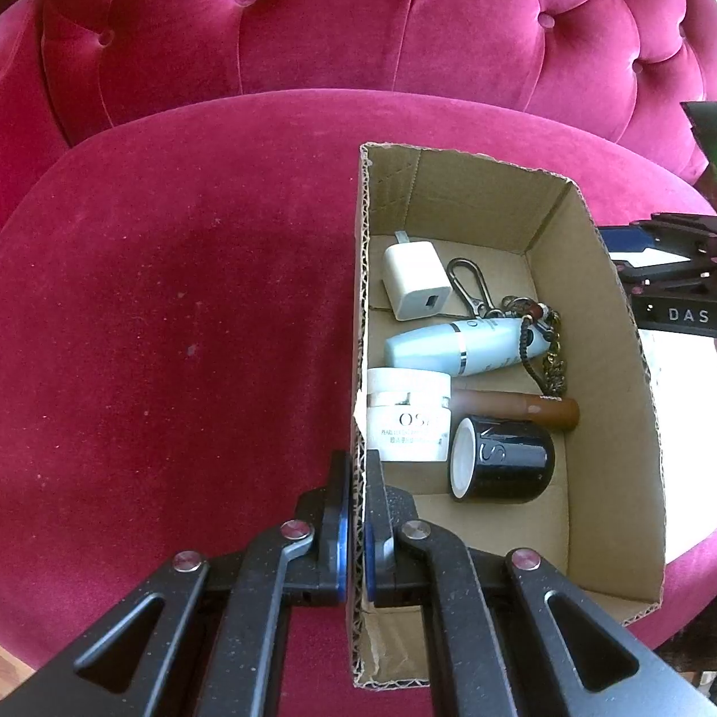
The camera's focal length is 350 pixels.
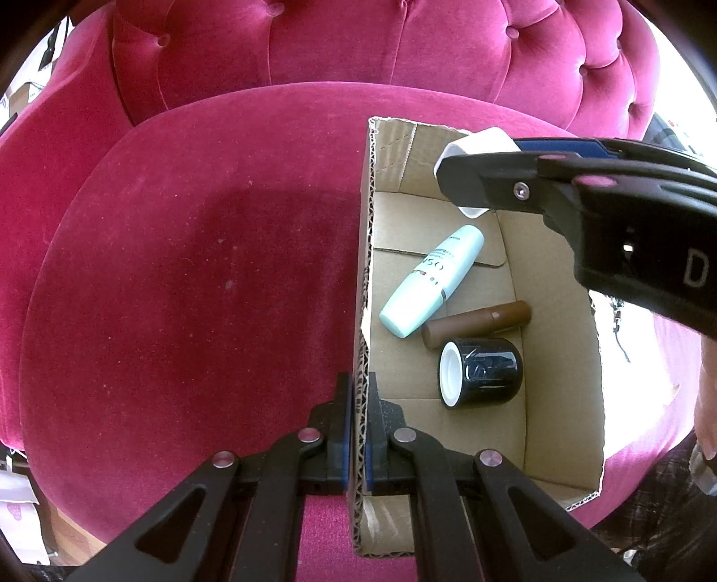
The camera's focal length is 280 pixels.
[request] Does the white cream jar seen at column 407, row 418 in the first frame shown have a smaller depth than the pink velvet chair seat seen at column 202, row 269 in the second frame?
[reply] yep
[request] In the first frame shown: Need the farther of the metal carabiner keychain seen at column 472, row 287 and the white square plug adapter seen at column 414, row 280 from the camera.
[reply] metal carabiner keychain
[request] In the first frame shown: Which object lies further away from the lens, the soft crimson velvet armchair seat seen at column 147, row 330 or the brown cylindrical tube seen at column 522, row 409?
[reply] soft crimson velvet armchair seat
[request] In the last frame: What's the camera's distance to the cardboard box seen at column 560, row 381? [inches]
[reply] 5
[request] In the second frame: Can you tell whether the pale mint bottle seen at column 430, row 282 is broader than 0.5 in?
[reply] yep
